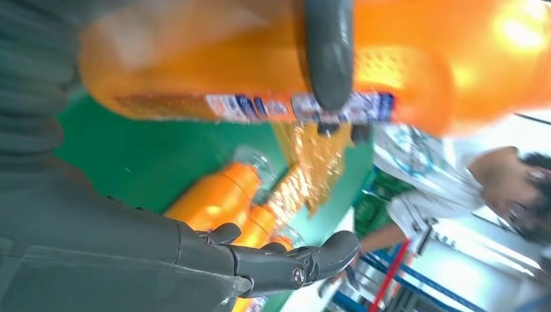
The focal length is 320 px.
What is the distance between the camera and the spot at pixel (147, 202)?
Its depth is about 13.4 inches.
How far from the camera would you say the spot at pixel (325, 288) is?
45.4 inches or so.
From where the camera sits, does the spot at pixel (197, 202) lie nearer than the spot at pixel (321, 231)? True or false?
True
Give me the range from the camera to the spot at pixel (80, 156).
The spot at pixel (80, 156) sits about 10.8 inches away.
